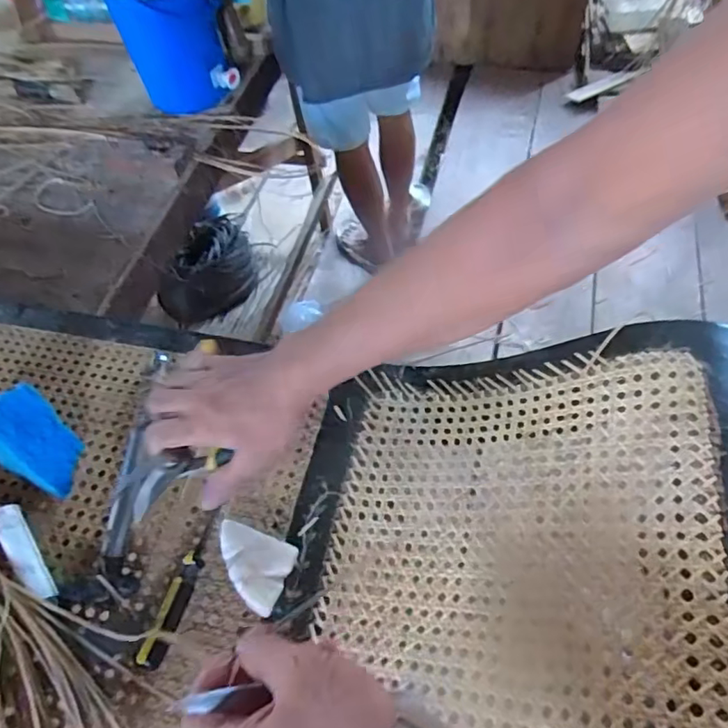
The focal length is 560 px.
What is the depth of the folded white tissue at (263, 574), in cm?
47.1
